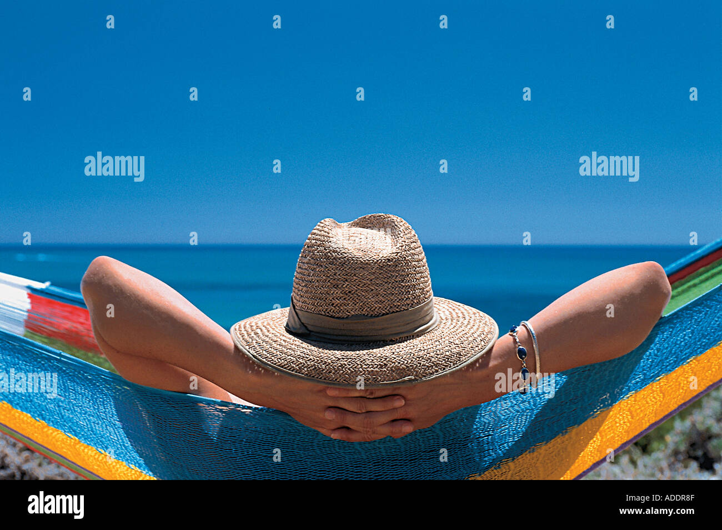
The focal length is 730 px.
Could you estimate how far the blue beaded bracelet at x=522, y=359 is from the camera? Roughly 36.2in.
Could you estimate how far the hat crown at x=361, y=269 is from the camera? Roughly 35.3in.
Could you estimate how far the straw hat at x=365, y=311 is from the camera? Roughly 35.5in.
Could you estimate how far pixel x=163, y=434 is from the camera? Roughly 40.6in.
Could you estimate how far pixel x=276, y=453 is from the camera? Roughly 39.0in.
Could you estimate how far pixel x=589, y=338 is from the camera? Roughly 36.4in.
